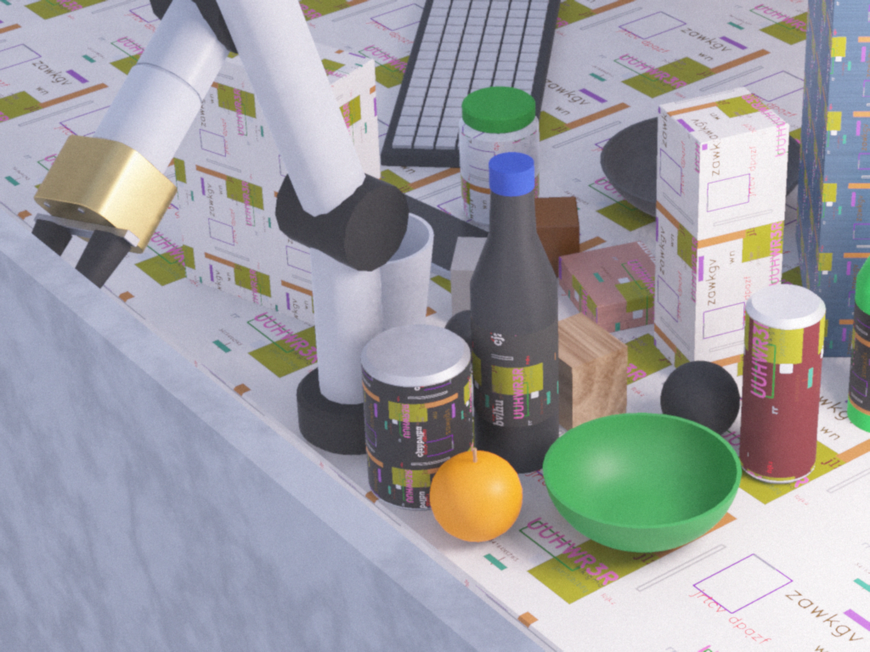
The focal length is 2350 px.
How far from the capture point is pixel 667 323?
1748 millimetres

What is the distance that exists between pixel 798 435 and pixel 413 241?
13.29 inches

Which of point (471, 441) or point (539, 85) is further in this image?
point (539, 85)

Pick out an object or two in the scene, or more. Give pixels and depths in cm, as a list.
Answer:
- ball (702, 395): 163.8 cm
- bowl (641, 480): 162.4 cm

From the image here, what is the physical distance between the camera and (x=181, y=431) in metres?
1.056

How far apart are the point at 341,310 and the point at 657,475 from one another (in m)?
0.246

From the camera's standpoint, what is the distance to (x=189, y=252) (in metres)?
1.872

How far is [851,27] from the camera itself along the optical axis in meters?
1.614

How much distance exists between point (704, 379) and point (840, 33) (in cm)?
25.6

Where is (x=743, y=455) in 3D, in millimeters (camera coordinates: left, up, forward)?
(-214, -90, 1629)

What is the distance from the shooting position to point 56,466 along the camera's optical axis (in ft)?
3.955

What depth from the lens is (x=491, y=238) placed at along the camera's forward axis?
1572 mm

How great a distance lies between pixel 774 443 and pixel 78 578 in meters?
0.560

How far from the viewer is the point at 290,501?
3.232ft

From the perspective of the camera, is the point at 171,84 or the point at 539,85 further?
the point at 539,85

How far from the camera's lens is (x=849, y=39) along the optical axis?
161.9 centimetres

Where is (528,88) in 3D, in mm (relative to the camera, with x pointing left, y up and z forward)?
(-84, 214, 2118)

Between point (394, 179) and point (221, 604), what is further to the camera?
point (394, 179)
